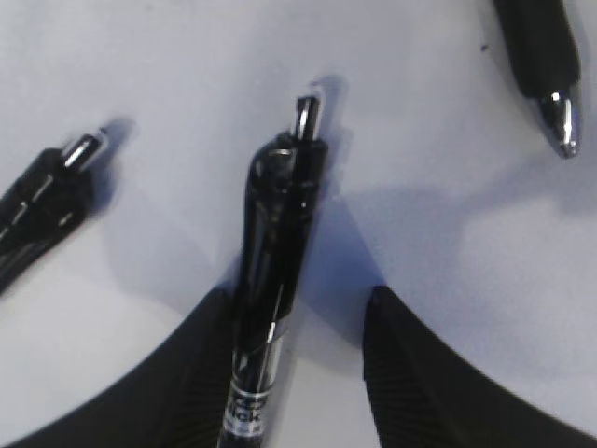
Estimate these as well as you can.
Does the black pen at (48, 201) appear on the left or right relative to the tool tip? Left
